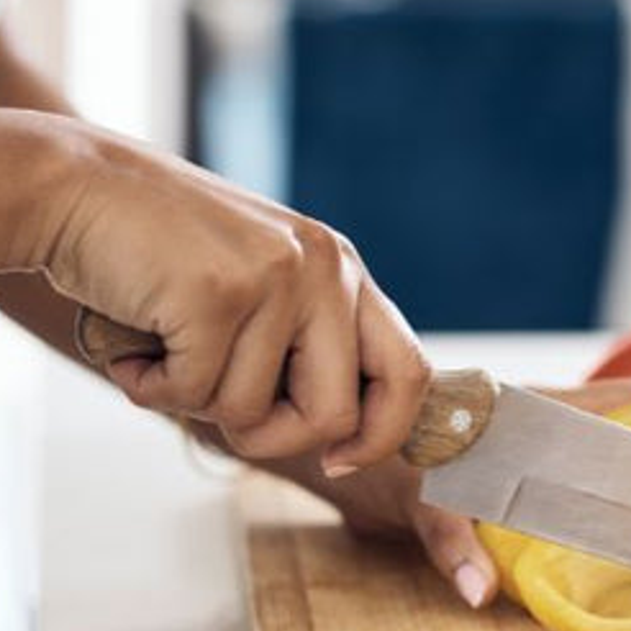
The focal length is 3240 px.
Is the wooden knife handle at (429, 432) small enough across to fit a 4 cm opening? yes
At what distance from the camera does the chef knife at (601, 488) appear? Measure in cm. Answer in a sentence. The distance from the camera to the chef knife at (601, 488) is 99.8 cm.
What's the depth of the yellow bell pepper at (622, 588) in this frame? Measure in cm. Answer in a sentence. The distance from the camera to the yellow bell pepper at (622, 588) is 104.0 cm.
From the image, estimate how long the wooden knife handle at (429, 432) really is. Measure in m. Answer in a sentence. At its longest, the wooden knife handle at (429, 432) measures roughly 0.125 m.
